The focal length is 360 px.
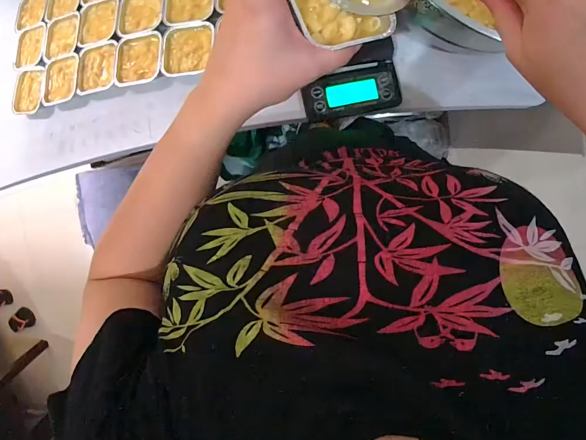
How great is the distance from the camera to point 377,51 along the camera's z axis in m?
0.425

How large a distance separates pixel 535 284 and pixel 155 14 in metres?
0.541

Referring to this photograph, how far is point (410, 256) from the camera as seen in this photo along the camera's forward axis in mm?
179

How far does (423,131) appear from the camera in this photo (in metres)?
0.956

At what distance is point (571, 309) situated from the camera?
14.7 cm

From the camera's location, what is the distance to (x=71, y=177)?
1.221 metres

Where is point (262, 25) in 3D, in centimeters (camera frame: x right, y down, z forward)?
(-2.3, -11.8, 19.8)

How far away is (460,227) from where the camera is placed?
0.181 metres

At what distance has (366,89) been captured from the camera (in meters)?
0.440

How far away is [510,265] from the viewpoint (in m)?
0.166

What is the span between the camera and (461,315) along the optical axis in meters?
0.155

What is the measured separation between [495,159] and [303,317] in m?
1.186

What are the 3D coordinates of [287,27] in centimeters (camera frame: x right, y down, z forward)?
(-0.8, -12.1, 20.4)

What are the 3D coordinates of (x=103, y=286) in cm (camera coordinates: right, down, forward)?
(-15.8, 5.2, 26.2)
